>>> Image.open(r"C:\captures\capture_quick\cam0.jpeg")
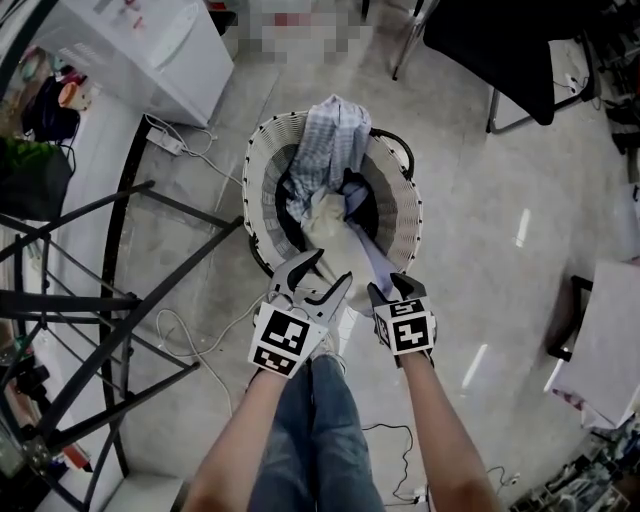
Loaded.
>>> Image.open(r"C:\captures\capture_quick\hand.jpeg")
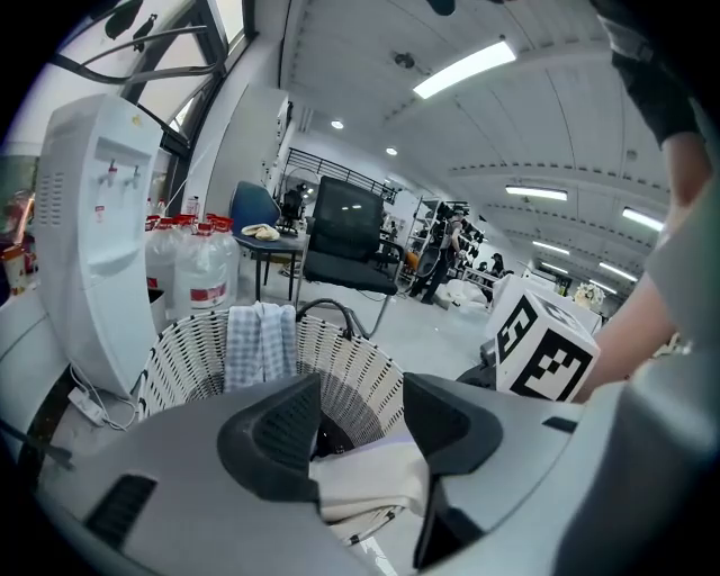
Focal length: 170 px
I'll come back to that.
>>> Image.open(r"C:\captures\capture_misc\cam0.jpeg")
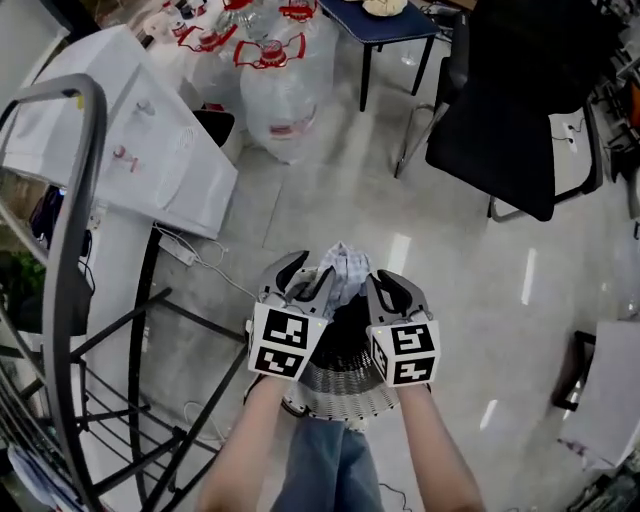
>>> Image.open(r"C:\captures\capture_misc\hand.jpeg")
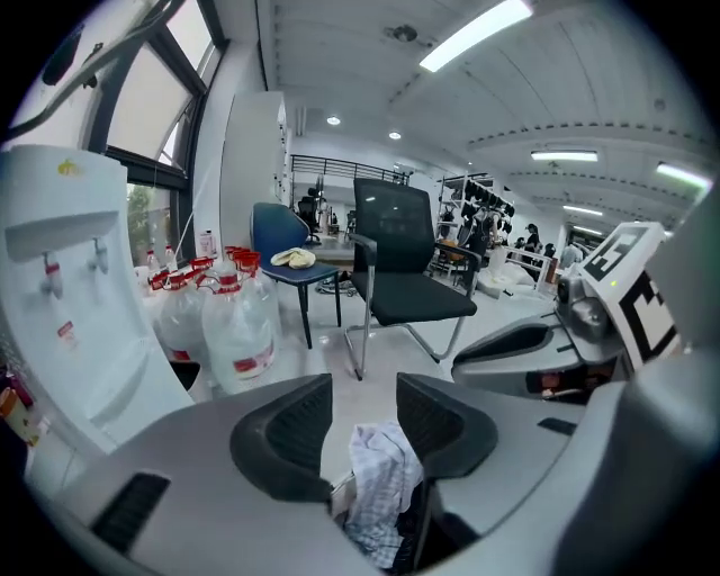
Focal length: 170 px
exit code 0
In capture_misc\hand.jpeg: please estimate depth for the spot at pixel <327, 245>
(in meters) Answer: 3.26 meters
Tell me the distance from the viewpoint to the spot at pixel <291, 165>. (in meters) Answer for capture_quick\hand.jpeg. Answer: 5.56 meters
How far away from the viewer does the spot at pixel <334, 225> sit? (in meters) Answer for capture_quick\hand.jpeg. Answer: 1.03 meters
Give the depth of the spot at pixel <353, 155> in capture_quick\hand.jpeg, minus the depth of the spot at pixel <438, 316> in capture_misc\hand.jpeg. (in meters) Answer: 4.35 meters
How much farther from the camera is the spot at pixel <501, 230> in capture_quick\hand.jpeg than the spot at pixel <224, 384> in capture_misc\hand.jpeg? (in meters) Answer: 3.90 meters
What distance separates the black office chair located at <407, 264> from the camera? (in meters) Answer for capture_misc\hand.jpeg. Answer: 0.96 meters
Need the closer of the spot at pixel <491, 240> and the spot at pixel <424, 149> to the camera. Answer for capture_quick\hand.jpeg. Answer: The spot at pixel <424, 149>
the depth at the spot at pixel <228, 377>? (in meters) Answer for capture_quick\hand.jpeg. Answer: 0.29 meters
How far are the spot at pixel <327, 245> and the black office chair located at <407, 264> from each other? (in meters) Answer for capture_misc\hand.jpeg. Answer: 2.59 meters
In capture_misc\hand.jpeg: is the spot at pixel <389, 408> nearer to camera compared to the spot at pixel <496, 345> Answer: Nope
